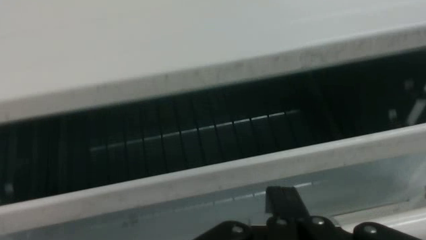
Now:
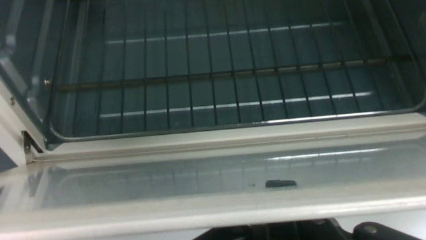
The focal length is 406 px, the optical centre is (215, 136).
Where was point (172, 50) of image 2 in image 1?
[151, 157]
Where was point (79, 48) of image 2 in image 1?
[68, 164]
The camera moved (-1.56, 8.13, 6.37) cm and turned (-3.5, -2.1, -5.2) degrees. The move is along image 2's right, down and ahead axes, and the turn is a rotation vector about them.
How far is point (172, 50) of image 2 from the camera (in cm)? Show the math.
Match in image 1: (151, 157)
Lens distortion: small
Without the rotation = (151, 157) rotated by (3.5, 2.1, 5.2) degrees = (166, 127)
Shift in y = 127 - 50 = 77 px
Pixels from centre = 127 - 136 = -9 px
Depth = (focal length * move down - pixels from centre * move ahead) / shift = (406 * 8.13 - (-9) * 6.37) / 77 = (3300.78 - (-57.33)) / 77 = 3358.11 / 77 = 43.6 cm
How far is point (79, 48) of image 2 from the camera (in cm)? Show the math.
Match in image 1: (68, 164)
Lens distortion: small
Without the rotation = (68, 164) rotated by (3.5, 2.1, 5.2) degrees = (84, 126)
Shift in y = 126 - 48 = 78 px
Pixels from centre = 126 - 136 = -10 px
Depth = (focal length * move down - pixels from centre * move ahead) / shift = (406 * 8.13 - (-10) * 6.37) / 78 = (3300.78 - (-63.7)) / 78 = 3364.48 / 78 = 43.1 cm
